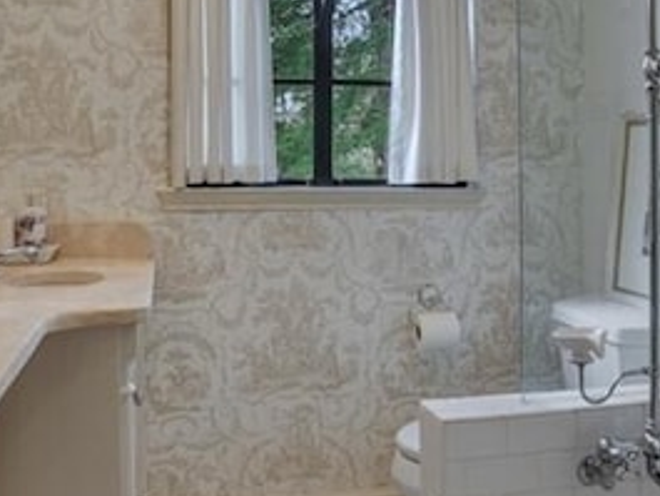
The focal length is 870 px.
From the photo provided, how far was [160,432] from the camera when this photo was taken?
2845 millimetres

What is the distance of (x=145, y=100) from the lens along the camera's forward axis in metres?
2.73

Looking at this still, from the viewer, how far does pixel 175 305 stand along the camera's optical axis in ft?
9.20

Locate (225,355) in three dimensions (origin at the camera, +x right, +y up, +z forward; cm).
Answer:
(-32, -33, 285)

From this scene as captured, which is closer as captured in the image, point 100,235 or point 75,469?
point 75,469

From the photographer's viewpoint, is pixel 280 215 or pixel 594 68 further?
pixel 280 215

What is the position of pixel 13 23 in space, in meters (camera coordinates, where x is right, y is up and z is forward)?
(-0.93, 0.67, 2.65)

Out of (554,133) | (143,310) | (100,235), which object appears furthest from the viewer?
(100,235)

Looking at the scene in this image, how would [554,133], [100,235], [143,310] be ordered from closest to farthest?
[143,310] → [554,133] → [100,235]

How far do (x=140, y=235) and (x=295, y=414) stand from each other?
76 centimetres

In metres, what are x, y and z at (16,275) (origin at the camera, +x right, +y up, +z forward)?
(-0.82, -0.06, 2.42)

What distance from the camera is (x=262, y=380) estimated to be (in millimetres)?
2873

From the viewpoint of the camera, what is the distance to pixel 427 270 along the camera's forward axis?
290 centimetres

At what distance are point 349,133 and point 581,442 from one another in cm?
144

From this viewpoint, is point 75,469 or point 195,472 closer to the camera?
point 75,469

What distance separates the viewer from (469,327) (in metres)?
2.94

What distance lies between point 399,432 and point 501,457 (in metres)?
0.96

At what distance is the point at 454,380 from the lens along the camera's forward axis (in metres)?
2.95

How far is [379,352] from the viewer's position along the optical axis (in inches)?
115

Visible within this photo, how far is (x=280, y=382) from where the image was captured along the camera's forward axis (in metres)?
2.88

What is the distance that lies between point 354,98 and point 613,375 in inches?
53.0

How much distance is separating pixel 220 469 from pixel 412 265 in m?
0.88

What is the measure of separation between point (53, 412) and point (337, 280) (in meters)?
1.08
